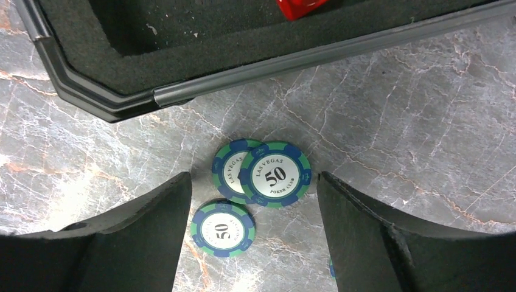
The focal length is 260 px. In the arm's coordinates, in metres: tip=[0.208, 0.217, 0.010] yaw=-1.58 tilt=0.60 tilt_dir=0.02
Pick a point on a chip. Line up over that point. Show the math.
Chip: at (274, 176)
Going straight down, the gripper lands at: (253, 176)
Gap right in the picture ≈ 0.011 m
Gap up in the picture ≈ 0.001 m
Picture right, in the arm's axes = (cos(yaw), sin(yaw)) = (cos(-1.58), sin(-1.58)) = (-0.009, -1.000)
Picture up, in the arm's axes = (-sin(yaw), cos(yaw)) = (1.000, -0.009)
Move = gap right × picture right + gap up × picture up = 0.011 × (-0.009, -1.000) + 0.001 × (1.000, -0.009) = (0.001, -0.011) m
Goal = tip + move = (0.208, 0.217) + (0.001, -0.011) = (0.209, 0.206) m
Length of the move = √(0.001² + (-0.011)²) = 0.011 m
Already lined up (within 0.02 m)? 0.011 < 0.02, so yes
